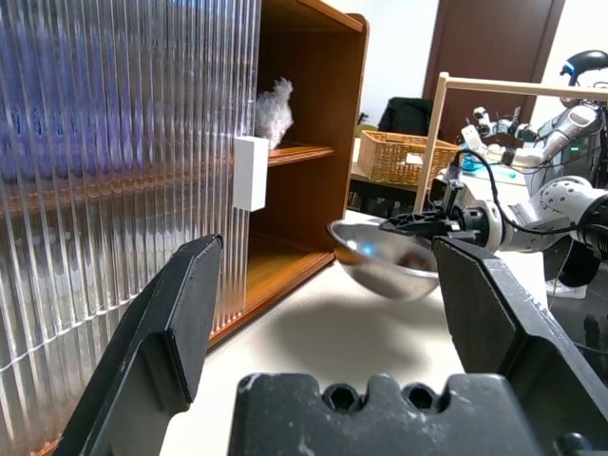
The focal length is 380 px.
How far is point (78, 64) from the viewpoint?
0.180 metres

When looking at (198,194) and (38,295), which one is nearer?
(38,295)

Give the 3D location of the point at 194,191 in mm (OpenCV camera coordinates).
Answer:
(-78, -27, 264)

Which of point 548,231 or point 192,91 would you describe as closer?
point 192,91

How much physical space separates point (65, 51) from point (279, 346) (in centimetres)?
29.3

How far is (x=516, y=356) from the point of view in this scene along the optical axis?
7.1 centimetres

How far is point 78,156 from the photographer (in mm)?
190

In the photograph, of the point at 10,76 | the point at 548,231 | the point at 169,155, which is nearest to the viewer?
the point at 10,76

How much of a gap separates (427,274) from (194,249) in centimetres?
30.0

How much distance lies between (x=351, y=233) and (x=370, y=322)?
0.344 ft

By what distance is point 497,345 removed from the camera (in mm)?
75

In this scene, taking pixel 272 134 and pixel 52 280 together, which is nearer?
pixel 52 280

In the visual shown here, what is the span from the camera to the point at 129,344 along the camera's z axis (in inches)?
2.58

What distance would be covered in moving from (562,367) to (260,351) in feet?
1.050

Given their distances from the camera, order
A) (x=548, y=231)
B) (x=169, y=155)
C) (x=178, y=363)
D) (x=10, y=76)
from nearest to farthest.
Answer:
(x=178, y=363)
(x=10, y=76)
(x=169, y=155)
(x=548, y=231)

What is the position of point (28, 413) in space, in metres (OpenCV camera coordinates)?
(-0.147, 0.098, 0.196)

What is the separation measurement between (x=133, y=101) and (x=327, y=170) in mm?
355

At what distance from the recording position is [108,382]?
0.062 m

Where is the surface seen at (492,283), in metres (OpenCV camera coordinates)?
(0.040, 0.011, 0.079)

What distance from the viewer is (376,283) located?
373mm

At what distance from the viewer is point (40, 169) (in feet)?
0.577

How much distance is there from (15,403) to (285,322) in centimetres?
25.5

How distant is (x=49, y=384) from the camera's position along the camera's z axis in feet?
0.663
